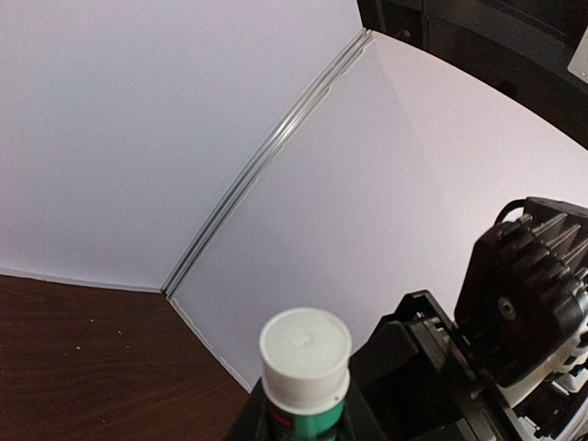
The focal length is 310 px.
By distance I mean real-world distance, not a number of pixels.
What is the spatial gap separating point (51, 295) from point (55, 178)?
20.7 centimetres

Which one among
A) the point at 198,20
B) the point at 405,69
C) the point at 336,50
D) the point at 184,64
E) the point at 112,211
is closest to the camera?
the point at 198,20

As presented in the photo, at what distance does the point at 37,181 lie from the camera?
0.373 m

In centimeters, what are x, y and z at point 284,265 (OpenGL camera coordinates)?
(-4.2, -8.4, -72.3)

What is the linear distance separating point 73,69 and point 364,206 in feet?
2.071

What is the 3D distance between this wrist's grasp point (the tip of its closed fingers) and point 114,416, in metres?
0.405

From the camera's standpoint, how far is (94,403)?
0.315 m

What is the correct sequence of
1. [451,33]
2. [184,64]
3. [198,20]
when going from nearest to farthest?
[198,20] → [184,64] → [451,33]

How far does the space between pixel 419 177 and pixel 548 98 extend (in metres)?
2.391

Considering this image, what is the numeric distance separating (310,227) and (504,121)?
0.550 m

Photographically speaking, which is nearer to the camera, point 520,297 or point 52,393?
point 520,297

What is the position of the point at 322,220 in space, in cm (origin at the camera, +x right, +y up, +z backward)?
(4.8, 2.2, -71.9)

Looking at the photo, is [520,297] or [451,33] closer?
[520,297]

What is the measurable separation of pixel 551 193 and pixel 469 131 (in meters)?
0.245

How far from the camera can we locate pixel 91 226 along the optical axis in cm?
50.9

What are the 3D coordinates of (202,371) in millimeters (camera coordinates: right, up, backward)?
(-206, -295, -574)

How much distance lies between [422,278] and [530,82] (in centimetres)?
253.9

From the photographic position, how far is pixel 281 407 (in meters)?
0.059

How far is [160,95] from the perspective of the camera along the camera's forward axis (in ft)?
1.589

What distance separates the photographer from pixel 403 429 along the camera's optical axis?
13.0 cm

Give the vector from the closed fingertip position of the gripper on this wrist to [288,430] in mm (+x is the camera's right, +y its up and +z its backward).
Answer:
(-4, 5, 29)

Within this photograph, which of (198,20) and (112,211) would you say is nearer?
(198,20)

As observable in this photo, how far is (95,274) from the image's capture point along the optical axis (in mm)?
568

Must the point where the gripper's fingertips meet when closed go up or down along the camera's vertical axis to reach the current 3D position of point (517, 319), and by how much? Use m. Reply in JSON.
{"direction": "up", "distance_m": 0.029}

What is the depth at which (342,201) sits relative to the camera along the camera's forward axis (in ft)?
2.341

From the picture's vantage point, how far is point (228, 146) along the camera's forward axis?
2.309ft

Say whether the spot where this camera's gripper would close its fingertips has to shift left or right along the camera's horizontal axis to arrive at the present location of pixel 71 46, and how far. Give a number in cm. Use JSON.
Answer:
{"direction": "left", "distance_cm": 33.5}
